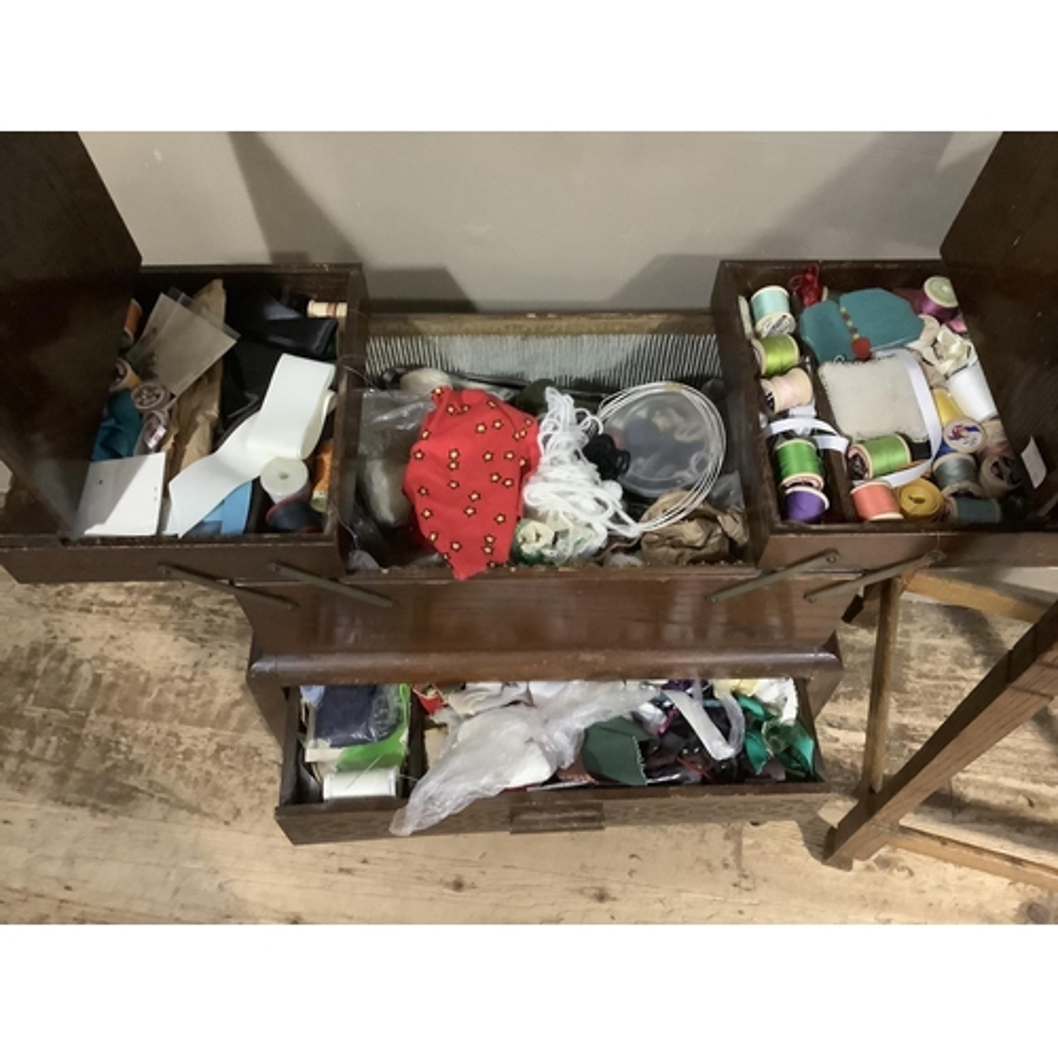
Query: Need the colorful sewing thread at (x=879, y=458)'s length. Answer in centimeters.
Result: 4.0 cm
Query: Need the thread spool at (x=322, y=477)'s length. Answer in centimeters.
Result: 4.5 cm
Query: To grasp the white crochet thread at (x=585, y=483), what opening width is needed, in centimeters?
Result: 9.9 cm
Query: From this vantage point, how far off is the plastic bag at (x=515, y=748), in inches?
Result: 41.8 in
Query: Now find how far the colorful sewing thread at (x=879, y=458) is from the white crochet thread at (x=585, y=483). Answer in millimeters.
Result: 191 mm
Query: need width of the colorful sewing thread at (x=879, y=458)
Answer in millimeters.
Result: 25 mm
